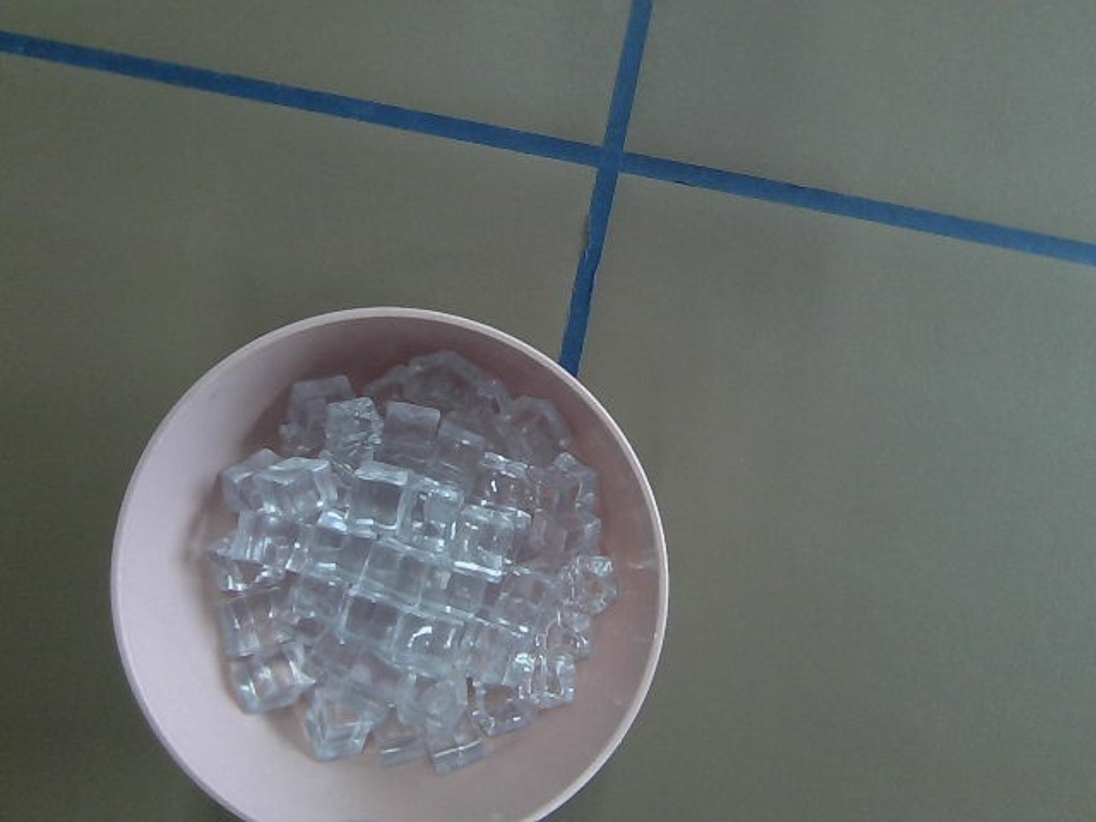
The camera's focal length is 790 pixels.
Input: 6.8 cm wide hole, the ice at (268, 680) pass or not
Output: yes
Input: Depth estimate for the ice at (268, 680), please. I need it in centimeters. Round it. Reply in plain English.
Output: The camera's distance to the ice at (268, 680) comes out to 33 cm.
Input: Need depth of the pink bowl from the camera. I need it in centimeters. Round it. Reply in plain English.
Output: The image puts the pink bowl at a depth of 31 cm.
